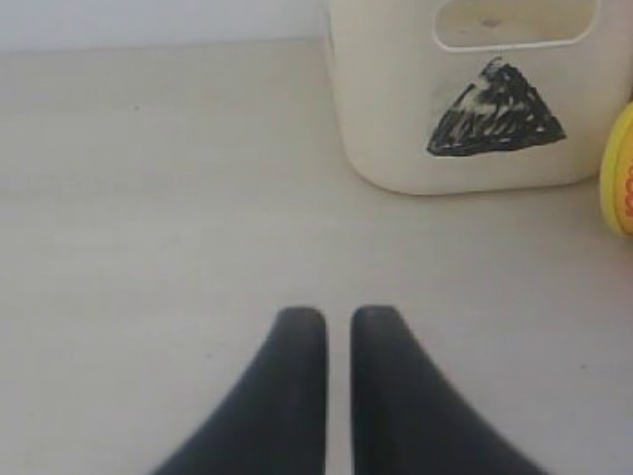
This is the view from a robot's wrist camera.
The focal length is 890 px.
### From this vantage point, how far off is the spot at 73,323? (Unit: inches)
16.5 in

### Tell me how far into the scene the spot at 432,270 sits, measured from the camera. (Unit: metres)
0.440 m

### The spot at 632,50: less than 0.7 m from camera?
yes

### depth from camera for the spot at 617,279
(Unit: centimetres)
42.7 cm

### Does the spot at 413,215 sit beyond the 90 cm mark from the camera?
no

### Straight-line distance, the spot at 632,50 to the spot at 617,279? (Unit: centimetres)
11.8 cm

